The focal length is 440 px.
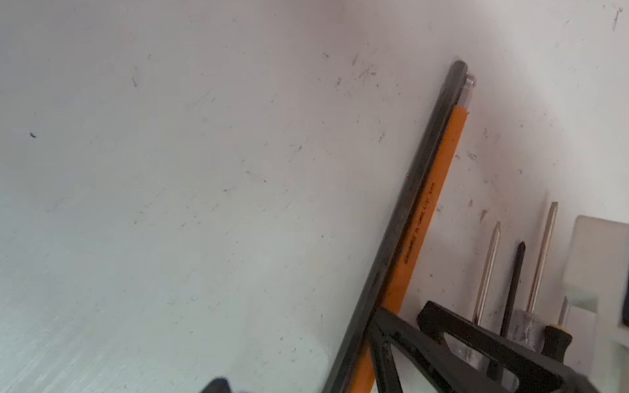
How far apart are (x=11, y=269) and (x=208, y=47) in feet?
0.341

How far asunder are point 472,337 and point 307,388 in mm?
84

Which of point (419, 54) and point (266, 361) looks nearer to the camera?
point (266, 361)

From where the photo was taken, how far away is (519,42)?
264mm

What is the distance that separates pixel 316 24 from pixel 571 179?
210 mm

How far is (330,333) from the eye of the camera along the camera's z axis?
225 millimetres

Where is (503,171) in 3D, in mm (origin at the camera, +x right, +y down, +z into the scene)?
(122, -15, 264)

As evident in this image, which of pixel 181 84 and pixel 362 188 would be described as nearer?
pixel 181 84

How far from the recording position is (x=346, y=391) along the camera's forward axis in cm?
22.4

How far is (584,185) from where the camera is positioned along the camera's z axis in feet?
0.968

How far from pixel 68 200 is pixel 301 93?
10.1 cm

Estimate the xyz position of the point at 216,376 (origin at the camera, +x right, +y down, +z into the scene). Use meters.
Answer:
(-0.039, 0.072, 0.206)

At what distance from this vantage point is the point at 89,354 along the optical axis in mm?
189

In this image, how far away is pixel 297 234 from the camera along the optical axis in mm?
216

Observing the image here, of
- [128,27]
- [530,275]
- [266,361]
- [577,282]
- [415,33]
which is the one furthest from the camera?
[530,275]

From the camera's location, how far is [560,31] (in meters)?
0.278

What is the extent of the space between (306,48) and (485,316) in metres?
0.183

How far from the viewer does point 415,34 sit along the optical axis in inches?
9.22

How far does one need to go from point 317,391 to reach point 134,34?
0.559 ft

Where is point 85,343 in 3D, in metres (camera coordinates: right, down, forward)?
(-0.083, 0.050, 0.188)

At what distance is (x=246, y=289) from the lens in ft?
0.685

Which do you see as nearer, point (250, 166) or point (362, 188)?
point (250, 166)

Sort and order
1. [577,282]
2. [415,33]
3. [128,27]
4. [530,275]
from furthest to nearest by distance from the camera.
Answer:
[530,275], [415,33], [128,27], [577,282]
